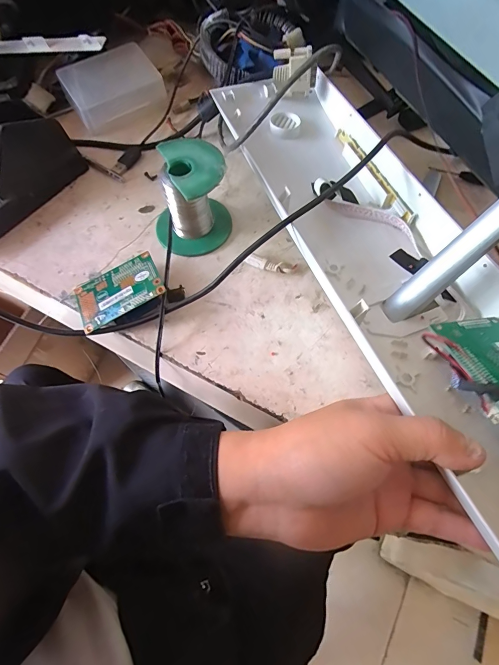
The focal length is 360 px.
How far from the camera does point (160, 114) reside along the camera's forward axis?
411 millimetres

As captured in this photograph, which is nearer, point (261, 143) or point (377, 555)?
point (261, 143)

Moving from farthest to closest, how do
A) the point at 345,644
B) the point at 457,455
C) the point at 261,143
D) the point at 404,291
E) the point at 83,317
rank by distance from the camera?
the point at 345,644
the point at 261,143
the point at 83,317
the point at 404,291
the point at 457,455

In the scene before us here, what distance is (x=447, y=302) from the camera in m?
0.270

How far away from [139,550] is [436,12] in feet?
1.698

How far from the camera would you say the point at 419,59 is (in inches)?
9.65

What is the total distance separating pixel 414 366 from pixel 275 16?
385 mm

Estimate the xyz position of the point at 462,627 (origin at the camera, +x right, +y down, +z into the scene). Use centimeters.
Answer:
(47.0, 65.2, 80.0)

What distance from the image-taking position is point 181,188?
0.275 m

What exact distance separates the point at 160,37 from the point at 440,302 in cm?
47.2

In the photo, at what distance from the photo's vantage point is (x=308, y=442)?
0.184 meters

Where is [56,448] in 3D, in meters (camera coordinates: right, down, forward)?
(-0.115, 0.069, 0.217)

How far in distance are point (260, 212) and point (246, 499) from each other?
0.825 feet

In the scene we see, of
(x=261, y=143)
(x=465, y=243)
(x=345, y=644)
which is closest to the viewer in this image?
(x=465, y=243)

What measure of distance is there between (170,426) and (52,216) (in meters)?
0.256

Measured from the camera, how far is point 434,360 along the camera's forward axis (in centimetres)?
24.5

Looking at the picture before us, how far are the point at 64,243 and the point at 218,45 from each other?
0.252 metres

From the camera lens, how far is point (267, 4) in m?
0.370

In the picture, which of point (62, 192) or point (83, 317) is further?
point (62, 192)

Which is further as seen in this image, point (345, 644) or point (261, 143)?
point (345, 644)

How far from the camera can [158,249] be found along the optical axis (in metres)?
0.329

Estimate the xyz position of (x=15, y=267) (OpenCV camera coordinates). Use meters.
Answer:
(-0.209, -0.058, 0.323)

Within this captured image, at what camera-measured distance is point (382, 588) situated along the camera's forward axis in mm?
867
